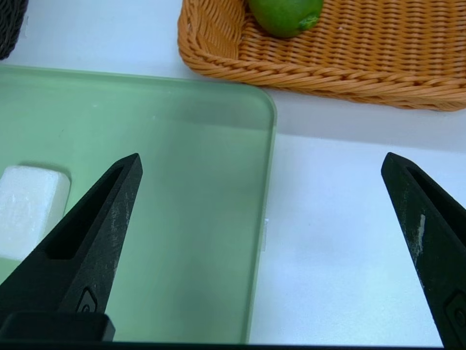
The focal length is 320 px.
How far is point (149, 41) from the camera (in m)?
0.35
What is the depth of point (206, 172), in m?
0.31
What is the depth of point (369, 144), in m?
0.30
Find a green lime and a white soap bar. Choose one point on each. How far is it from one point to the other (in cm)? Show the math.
Green lime: pixel (285, 15), depth ≈ 28.3 cm
White soap bar: pixel (25, 212), depth ≈ 28.8 cm
Difference across the image ≈ 29.7 cm
Depth difference = 28.8 − 28.3 = 0.5 cm
Distance = √(difference across the image² + depth difference²) = √(29.7² + 0.5²) = 29.7 cm
